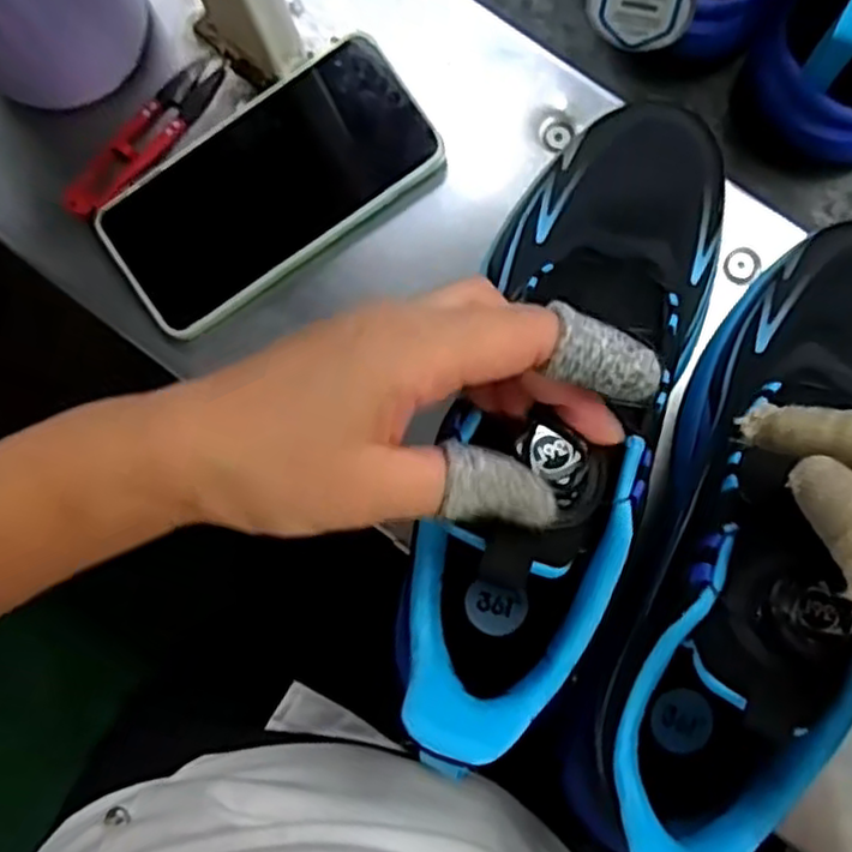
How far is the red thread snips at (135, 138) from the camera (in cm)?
41.2
